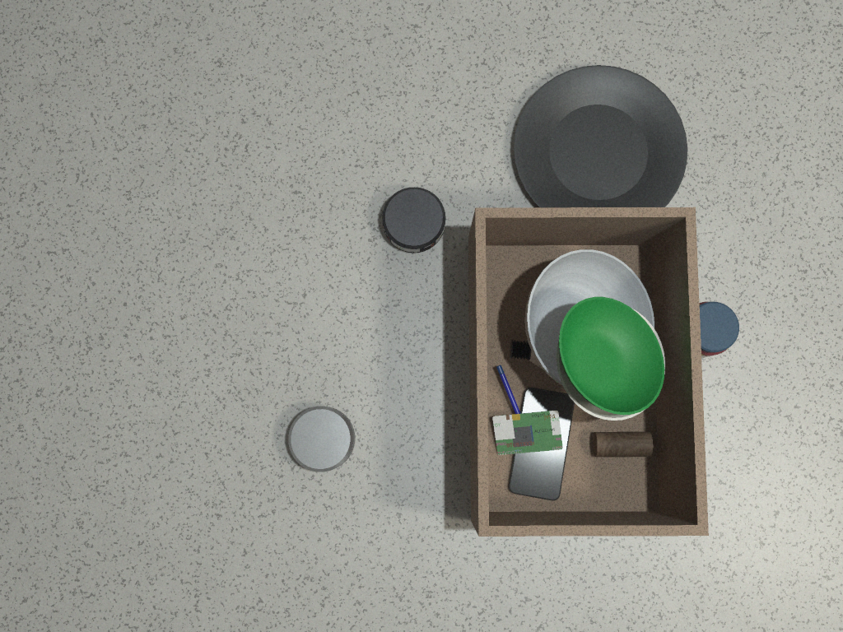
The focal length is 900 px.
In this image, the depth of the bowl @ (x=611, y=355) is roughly 1.09 m.
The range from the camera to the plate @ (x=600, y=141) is 1.25 m.
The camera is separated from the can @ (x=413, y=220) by 1.20 m.
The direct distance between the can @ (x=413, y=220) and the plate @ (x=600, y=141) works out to 0.28 m.
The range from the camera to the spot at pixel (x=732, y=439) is 1.20 m.
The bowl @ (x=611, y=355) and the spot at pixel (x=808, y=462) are 0.34 m apart.
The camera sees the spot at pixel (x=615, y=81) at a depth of 1.25 m.
